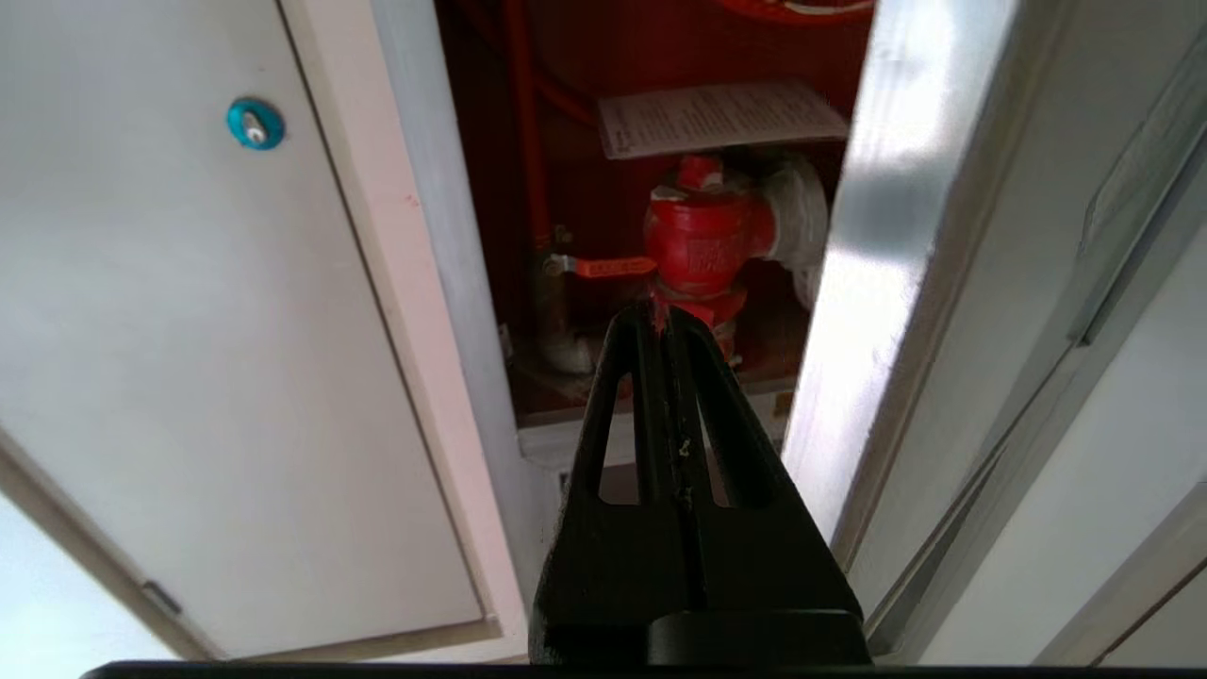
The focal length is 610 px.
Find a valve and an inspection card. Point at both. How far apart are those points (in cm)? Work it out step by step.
Valve: at (699, 241), depth: about 57.2 cm
Inspection card: at (722, 117), depth: about 52.4 cm
Offset in the image plane: about 10.0 cm
Depth offset = 57.2 - 52.4 = 4.8 cm
Total distance = sqrt(offset in the image plane^2 + depth offset^2) = sqrt(10.0^2 + 4.8^2) = 11.1 cm
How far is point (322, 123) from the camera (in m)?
0.620
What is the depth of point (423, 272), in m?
0.713
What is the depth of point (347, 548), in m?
1.041
